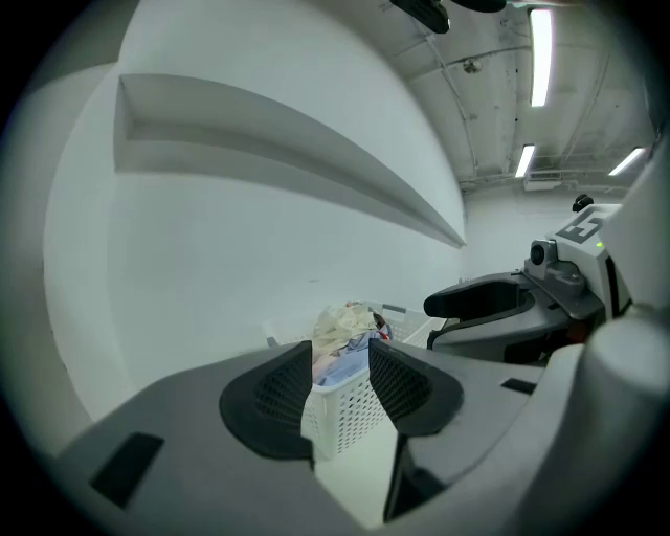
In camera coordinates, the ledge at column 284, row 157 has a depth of 41.8 cm.
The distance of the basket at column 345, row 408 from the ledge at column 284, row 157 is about 60.4 cm.
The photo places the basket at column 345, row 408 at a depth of 15.8 cm.
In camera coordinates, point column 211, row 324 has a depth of 30.8 cm.
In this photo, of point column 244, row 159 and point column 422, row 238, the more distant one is point column 422, row 238.
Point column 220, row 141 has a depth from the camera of 29.1 cm.
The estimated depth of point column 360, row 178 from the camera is 63.8 cm.
